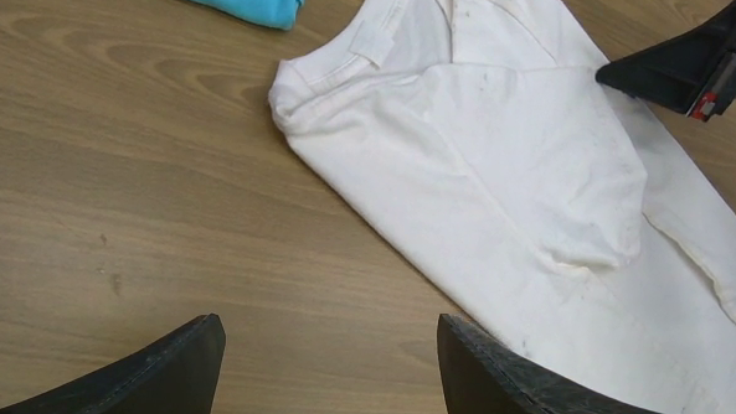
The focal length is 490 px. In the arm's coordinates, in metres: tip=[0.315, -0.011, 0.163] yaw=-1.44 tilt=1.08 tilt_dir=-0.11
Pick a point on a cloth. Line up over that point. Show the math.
Cloth: at (534, 189)
Going straight down, the gripper lands at: (233, 330)
Error right in the image: about 0.229 m
Error up in the image: about 0.110 m
Image right, in the arm's axes = (cos(yaw), sin(yaw)) = (cos(-1.44), sin(-1.44)) = (0.130, -0.991)
Image up, in the arm's axes = (-sin(yaw), cos(yaw)) = (0.991, 0.130)
Move = error right * image right + error up * image up = 0.229 * (0.130, -0.991) + 0.110 * (0.991, 0.130) = (0.139, -0.213) m
New position = tip + move = (0.315, -0.011) + (0.139, -0.213) = (0.454, -0.224) m
Distance to move = sqrt(0.139^2 + (-0.213)^2) = 0.254 m
Lined up already (within 0.02 m)? 0.254 >= 0.02, so no
